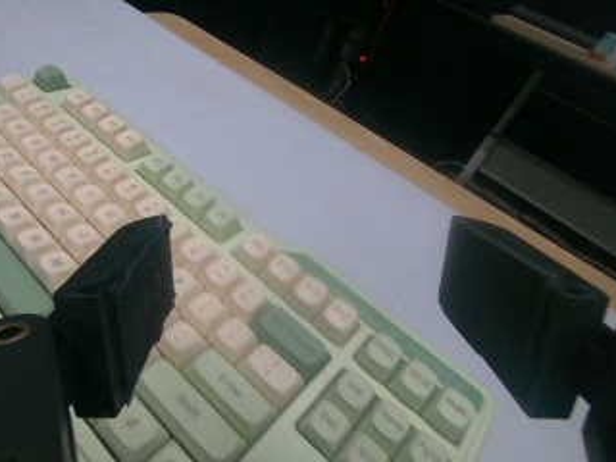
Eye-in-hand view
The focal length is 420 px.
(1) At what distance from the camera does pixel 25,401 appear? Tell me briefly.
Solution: Roughly 4.9 centimetres.
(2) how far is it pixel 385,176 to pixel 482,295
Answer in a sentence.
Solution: The distance is about 32.8 centimetres.
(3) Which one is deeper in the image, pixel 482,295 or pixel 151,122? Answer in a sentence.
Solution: It's pixel 151,122.
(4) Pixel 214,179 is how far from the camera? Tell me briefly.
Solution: Close to 31.7 centimetres.
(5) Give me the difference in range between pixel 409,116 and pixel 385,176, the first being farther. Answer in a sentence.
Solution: My estimate is 128.9 centimetres.
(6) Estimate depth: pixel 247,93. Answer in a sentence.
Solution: That's 44.3 centimetres.
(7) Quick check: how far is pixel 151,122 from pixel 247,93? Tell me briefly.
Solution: About 13.0 centimetres.
